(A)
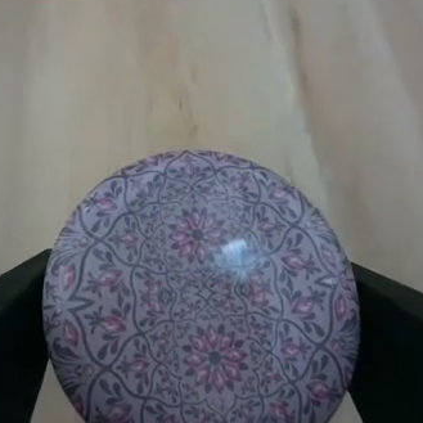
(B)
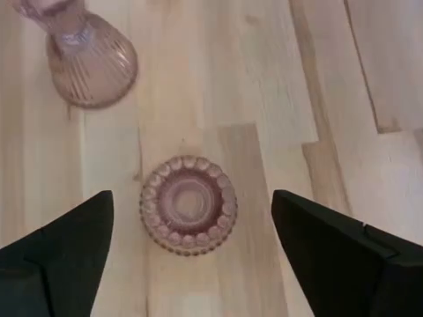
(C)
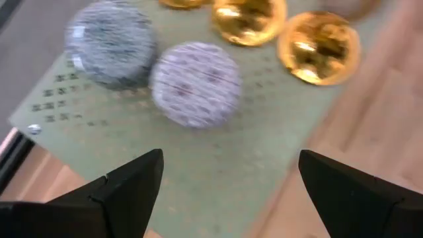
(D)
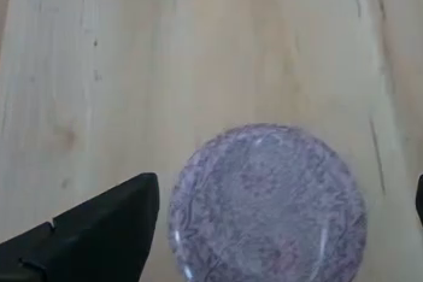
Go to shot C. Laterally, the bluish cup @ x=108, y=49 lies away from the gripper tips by 3 inches to the left.
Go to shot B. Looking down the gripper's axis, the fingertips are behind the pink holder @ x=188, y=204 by 3 inches.
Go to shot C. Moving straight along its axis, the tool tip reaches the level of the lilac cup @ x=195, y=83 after 2 inches.
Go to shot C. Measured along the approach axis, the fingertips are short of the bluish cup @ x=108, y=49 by 2 inches.
